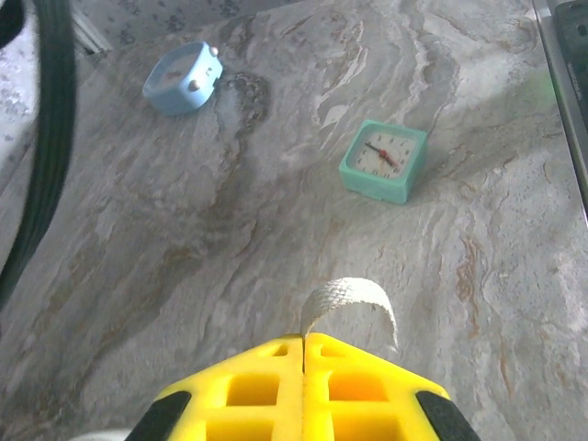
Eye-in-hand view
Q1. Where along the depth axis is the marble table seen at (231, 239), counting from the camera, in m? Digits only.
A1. 0.356

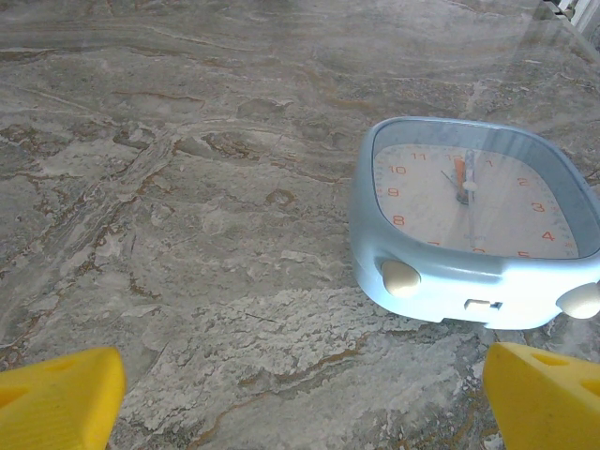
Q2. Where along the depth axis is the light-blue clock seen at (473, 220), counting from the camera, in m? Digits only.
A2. 0.137

